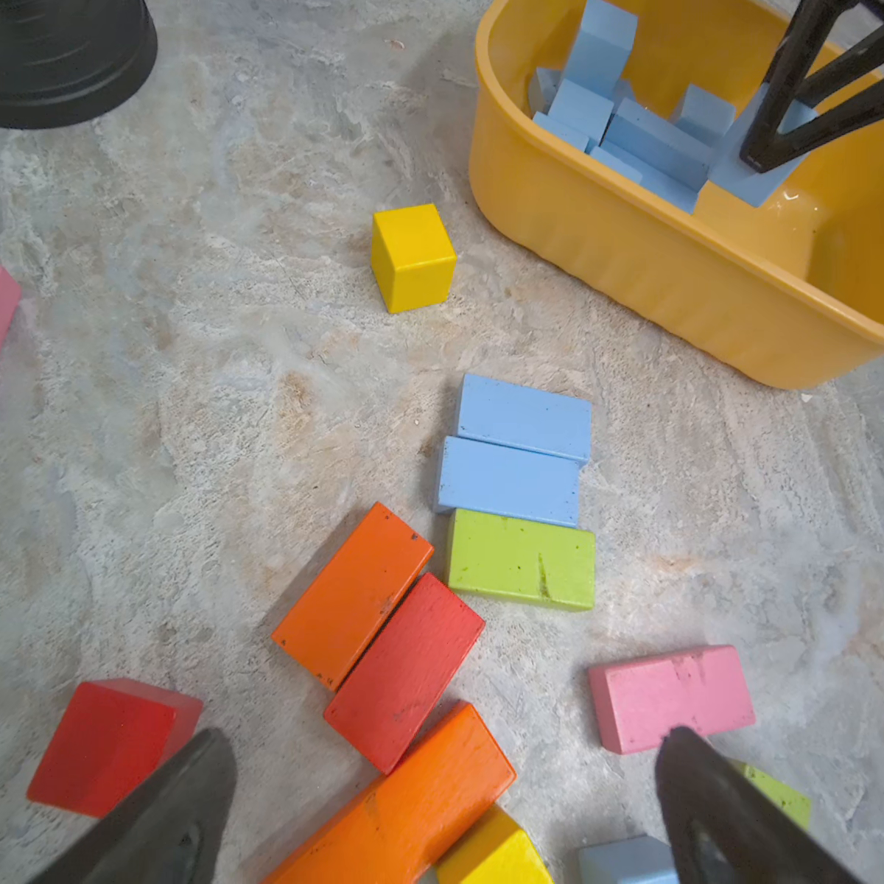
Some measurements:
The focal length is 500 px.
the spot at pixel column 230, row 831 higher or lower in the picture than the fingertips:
Lower
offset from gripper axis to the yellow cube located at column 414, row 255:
Left: 0.02 metres, up: 0.07 metres
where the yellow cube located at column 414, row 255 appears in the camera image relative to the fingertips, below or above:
Above
